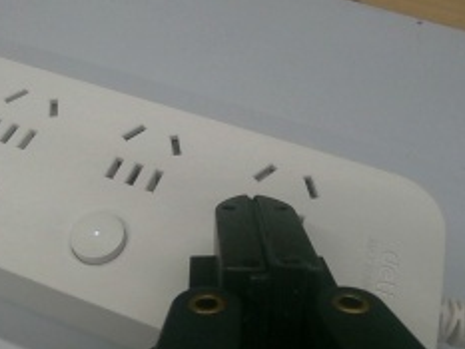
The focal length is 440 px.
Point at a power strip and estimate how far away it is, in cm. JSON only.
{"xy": [18, 176], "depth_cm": 12.3}
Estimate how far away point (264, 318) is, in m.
0.075
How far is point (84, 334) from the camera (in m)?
0.130
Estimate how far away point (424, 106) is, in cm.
18.8
